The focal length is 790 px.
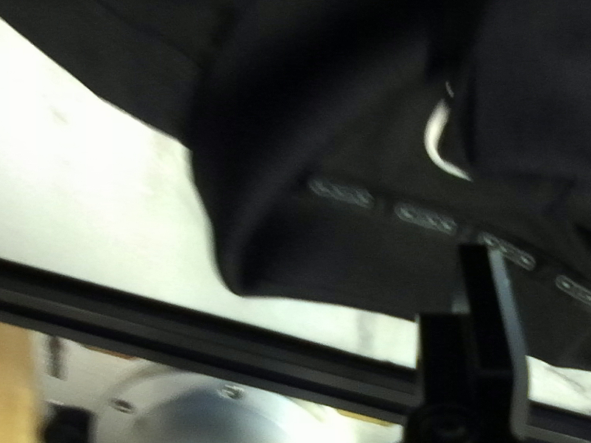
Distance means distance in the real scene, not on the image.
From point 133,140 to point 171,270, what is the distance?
0.193 ft

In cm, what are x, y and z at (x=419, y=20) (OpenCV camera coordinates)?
(3.7, -5.9, 23.6)

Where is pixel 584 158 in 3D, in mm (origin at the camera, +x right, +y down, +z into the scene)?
(83, -18, 223)

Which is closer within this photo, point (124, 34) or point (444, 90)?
point (444, 90)

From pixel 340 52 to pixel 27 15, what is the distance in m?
0.106

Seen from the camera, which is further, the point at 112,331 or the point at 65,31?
the point at 112,331

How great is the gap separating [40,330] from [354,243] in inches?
5.83

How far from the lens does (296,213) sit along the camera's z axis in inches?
11.15

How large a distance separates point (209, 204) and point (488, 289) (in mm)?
177

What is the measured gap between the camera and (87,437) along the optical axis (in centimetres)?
39.2

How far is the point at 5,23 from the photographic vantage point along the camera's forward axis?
28.7 cm

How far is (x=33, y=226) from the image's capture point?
33.5cm

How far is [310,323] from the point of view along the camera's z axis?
13.06 inches

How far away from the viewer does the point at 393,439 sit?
1.180 ft

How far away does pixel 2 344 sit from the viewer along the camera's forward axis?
38.2 cm

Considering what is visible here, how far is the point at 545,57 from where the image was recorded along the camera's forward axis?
22.0cm

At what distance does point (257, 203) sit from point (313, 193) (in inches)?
1.00

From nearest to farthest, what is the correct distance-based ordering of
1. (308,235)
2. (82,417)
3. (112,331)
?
(308,235) → (112,331) → (82,417)

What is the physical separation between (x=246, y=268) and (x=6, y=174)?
10.7cm

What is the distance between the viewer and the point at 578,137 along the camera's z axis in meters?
0.222

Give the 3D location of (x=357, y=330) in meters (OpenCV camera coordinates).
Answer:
(0.026, 0.046, 0.328)

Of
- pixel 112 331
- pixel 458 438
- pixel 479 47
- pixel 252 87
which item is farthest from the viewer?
pixel 112 331

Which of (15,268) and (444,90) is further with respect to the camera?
(15,268)
